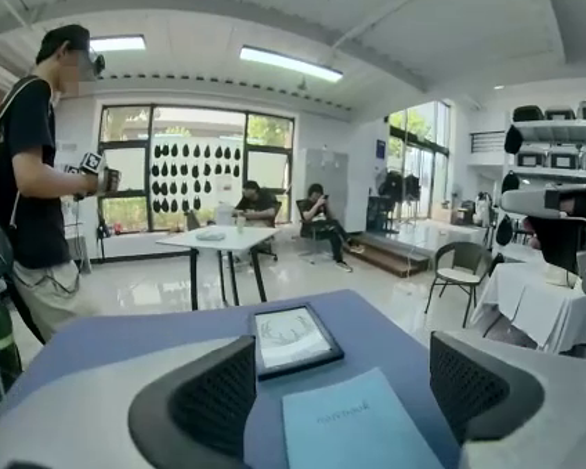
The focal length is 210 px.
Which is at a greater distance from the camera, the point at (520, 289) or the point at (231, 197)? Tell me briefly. The point at (231, 197) is farther.
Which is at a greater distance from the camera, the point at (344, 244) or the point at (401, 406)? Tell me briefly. The point at (344, 244) is farther.
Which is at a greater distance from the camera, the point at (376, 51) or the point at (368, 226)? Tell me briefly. The point at (368, 226) is farther.
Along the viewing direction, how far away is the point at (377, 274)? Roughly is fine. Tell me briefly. Maybe 9 ft.
